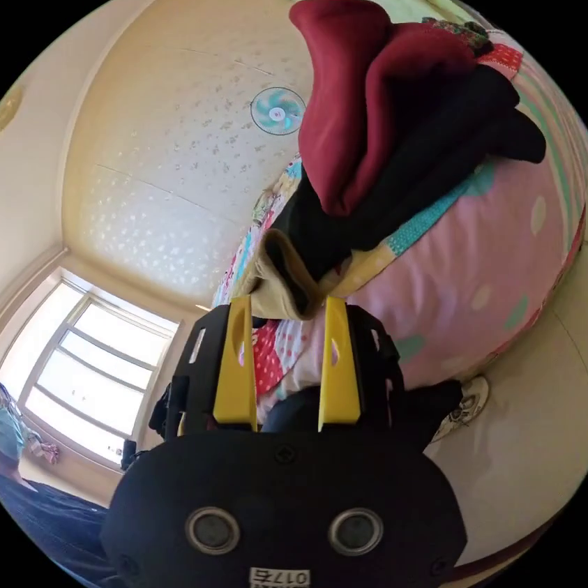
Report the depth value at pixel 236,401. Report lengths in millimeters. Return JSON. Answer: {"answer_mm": 61}
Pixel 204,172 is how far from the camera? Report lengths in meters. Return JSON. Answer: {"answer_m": 1.348}
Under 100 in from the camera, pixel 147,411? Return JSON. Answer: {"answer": true}
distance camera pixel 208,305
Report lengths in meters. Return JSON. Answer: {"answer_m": 2.239}
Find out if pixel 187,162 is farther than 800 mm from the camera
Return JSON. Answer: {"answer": true}
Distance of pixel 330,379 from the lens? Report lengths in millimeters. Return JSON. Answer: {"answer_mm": 70}
